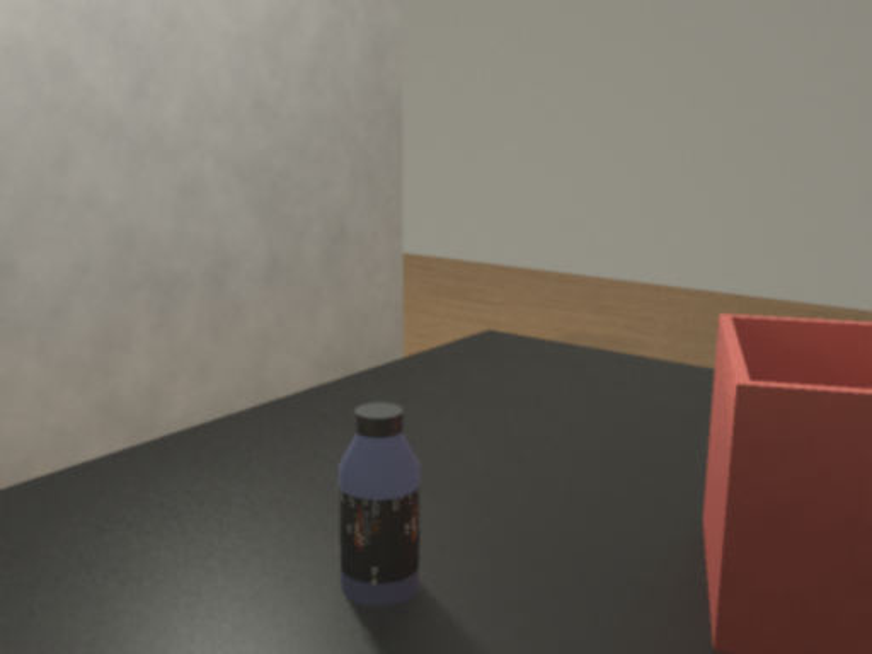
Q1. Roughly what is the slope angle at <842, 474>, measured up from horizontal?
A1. Roughly 90°

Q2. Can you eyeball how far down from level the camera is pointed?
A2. Roughly 13°

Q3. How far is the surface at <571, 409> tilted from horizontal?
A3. Roughly 0°

